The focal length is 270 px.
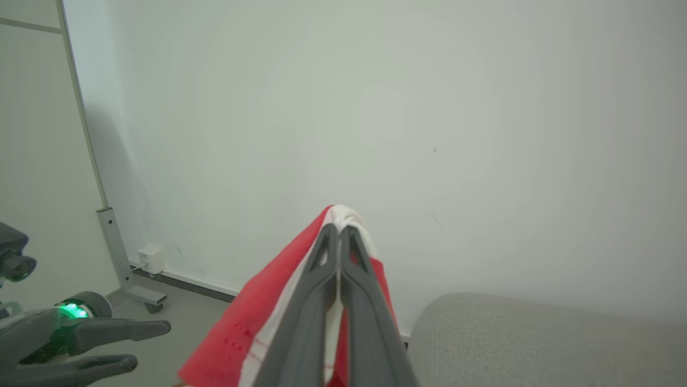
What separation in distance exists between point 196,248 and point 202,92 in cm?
53.4

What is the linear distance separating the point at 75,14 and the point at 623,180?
155.1 cm

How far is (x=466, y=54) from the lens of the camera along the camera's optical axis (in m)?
0.493

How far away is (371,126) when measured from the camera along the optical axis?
600 mm

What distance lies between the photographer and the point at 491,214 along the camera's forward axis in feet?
1.875

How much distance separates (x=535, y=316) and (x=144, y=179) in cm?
118.2

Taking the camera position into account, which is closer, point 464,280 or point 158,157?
point 464,280

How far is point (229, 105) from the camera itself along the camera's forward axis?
70.8cm

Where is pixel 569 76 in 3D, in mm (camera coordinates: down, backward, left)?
(-250, -448, -407)

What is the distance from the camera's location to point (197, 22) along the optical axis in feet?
2.150

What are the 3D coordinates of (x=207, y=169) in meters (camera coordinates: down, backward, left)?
(-0.142, -0.806, 0.415)

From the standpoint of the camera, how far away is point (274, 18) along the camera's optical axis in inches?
23.26

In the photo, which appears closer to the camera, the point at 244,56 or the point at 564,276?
the point at 564,276

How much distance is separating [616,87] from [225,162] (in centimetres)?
90.3

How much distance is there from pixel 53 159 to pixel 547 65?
1217mm

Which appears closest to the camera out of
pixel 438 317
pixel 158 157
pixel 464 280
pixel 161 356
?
pixel 438 317

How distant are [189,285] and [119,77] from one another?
754 mm

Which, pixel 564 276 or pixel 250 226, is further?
pixel 250 226

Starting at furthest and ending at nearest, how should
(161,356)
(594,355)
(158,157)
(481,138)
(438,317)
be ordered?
(158,157) > (161,356) > (481,138) > (438,317) > (594,355)

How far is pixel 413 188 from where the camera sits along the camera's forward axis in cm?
61.3

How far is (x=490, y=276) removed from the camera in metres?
0.616

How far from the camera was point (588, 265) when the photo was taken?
53.5cm

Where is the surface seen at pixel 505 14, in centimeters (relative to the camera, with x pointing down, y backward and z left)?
(-36.1, -45.1, -29.3)
